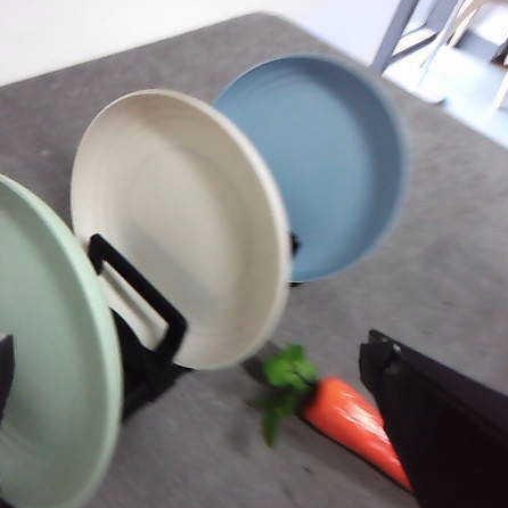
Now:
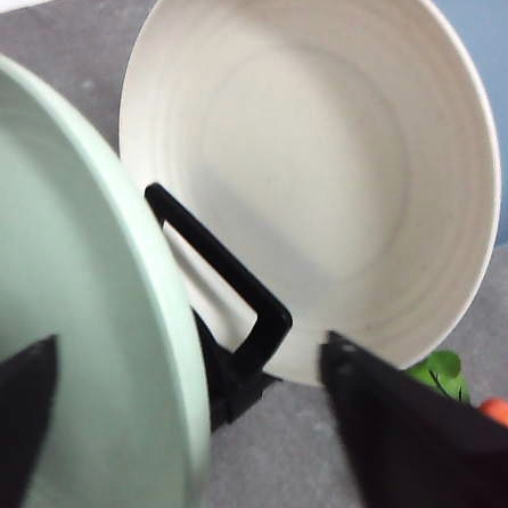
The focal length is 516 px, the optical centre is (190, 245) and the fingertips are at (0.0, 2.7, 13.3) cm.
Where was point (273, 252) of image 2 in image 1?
[178, 280]
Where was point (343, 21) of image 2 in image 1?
[205, 138]
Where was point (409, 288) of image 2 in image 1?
[255, 301]
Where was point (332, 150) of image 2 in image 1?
[208, 214]
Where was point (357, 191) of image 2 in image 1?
[224, 240]
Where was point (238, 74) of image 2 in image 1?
[149, 162]
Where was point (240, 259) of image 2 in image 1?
[154, 286]
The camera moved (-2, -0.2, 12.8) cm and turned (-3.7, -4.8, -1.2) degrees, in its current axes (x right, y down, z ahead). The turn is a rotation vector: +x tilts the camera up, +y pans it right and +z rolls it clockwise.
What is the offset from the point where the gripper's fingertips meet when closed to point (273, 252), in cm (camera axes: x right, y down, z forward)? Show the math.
In image 1: (178, 280)
Lens distortion: small
Without the rotation = (178, 280) rotated by (3.7, 4.8, 1.2) degrees = (221, 247)
Parallax in x = 221 − 273 = -52 px
Pixels from centre = 221 − 190 = 31 px
Depth = (focal length × move right − pixels from centre × move ahead) ÷ parallax = (516 × (-2) − 31 × 12.8) ÷ (-52) = (-1032 − 396.8) ÷ (-52) = -1428.8 ÷ (-52) = 27.5 cm
Right of the camera = (x − centre x) × depth ÷ focal length = (273 − 190) × 27.5 ÷ 516 = 4.4 cm
Down from the camera = (y − centre y) × depth ÷ focal length = (252 − 245) × 27.5 ÷ 516 = 0.4 cm
From the fingertips = (right, down, depth) − fingertips = (4.4, 0.4, 27.5) − (0.0, 2.7, 13.3) = (4.4, -2.3, 14.2) cm
If I closed now, would that point be between the fingertips? no
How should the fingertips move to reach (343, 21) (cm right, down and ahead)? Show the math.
In image 1: (205, 138)
Lens distortion: small
Without the rotation = (205, 138) rotated by (3.7, 4.8, 1.2) degrees = (252, 103)
Parallax in x = 252 − 343 = -91 px
Pixels from centre = 252 − 190 = 62 px
Depth = (focal length × move right − pixels from centre × move ahead) ÷ parallax = (516 × (-2) − 62 × 12.8) ÷ (-91) = (-1032 − 793.6) ÷ (-91) = -1825.6 ÷ (-91) = 20.1 cm
Right of the camera = (x − centre x) × depth ÷ focal length = (343 − 190) × 20.1 ÷ 516 = 6.0 cm
Down from the camera = (y − centre y) × depth ÷ focal length = (21 − 245) × 20.1 ÷ 516 = -8.7 cm
From the fingertips = (right, down, depth) − fingertips = (6.0, -8.7, 20.1) − (0.0, 2.7, 13.3) = (6.0, -11.4, 6.8) cm
If I closed now, would that point be between the fingertips? no
